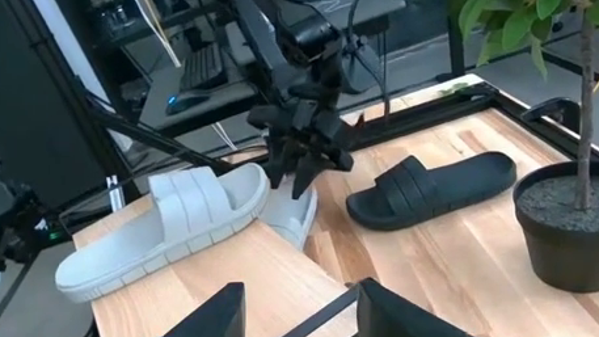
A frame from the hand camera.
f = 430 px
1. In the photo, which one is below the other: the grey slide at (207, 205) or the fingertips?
the fingertips
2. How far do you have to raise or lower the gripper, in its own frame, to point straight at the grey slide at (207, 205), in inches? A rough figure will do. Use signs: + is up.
-3
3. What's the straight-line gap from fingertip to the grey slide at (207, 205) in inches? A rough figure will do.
14
